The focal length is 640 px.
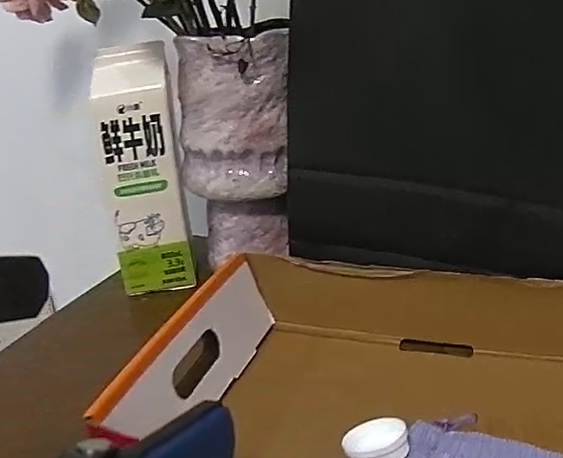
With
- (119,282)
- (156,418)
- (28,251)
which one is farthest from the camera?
(28,251)

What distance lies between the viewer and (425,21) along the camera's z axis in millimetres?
440

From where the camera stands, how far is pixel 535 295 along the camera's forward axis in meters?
0.45

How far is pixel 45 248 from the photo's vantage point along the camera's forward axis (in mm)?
992

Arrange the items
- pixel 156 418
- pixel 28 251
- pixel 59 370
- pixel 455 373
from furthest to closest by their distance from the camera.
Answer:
pixel 28 251 → pixel 59 370 → pixel 455 373 → pixel 156 418

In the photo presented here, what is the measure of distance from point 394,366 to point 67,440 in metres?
0.26

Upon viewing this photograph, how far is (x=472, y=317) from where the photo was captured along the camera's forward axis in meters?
0.47

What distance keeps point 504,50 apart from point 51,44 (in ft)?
2.11

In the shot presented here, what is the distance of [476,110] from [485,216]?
0.08 meters

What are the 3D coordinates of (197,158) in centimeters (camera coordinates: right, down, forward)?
(-7.7, -6.2, 57.5)

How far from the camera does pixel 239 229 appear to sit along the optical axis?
0.60 meters

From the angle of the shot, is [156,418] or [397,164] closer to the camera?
[156,418]

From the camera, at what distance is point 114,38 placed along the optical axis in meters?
0.76

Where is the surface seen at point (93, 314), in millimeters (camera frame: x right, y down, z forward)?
(-184, 79, 600)

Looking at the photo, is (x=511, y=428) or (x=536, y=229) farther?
(x=536, y=229)

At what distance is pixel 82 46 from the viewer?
792 mm

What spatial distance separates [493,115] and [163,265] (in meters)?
0.34

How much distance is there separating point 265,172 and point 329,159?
6.6 centimetres

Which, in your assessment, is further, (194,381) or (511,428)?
(194,381)

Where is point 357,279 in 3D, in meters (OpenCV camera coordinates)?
(0.059, 0.039, 0.497)

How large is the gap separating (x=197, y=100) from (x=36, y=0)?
170 millimetres

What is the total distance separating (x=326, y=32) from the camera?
0.49m

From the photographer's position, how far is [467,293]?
1.526 ft
